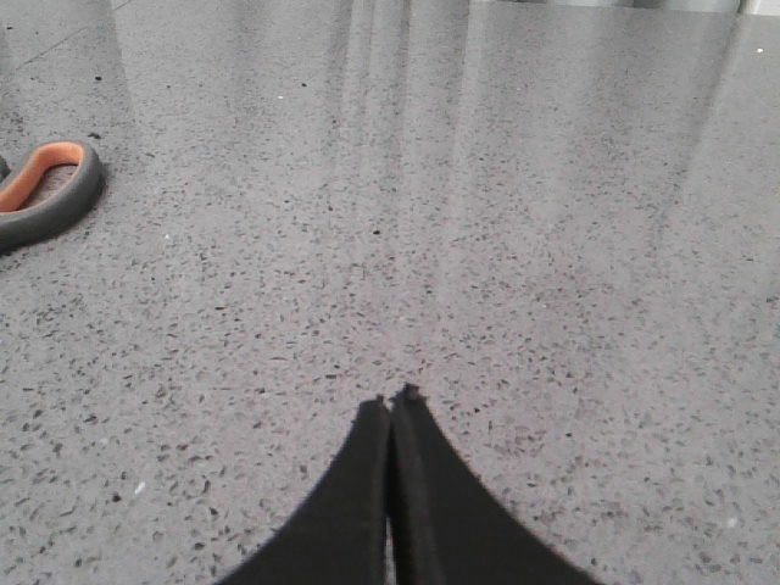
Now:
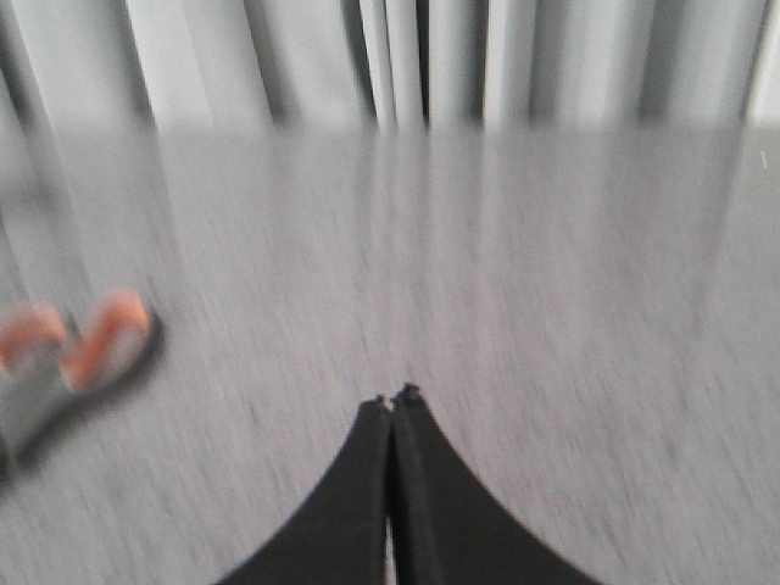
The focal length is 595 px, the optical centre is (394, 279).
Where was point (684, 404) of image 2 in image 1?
[657, 269]
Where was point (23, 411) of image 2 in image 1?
out of view
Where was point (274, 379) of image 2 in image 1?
[228, 229]
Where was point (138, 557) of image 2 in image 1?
[71, 392]
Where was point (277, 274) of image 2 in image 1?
[234, 127]
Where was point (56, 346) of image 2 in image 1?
out of view
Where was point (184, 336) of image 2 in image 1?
[129, 183]
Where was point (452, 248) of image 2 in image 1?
[428, 111]
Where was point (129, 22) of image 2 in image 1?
out of view
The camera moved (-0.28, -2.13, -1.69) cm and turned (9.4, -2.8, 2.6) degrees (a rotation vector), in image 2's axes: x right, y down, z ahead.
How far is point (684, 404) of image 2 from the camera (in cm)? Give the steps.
Same point in image 1: (657, 269)
Lens distortion: small
Corrected for the turn = (657, 269) rotated by (-9.4, 2.8, -2.6) degrees = (697, 355)
Shift in y = 355 − 404 = -49 px
Pixels from centre = 355 − 279 = 76 px
Depth = (focal length × move down − pixels from centre × move ahead) ÷ shift = (595 × (-2.13) − 76 × (-1.69)) ÷ (-49) = (-1267.35 − (-128.44)) ÷ (-49) = -1138.91 ÷ (-49) = 23.2 cm
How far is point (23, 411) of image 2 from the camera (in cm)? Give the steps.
Same point in image 1: out of view, so can't triangulate
Depth ≈ 23.8 cm
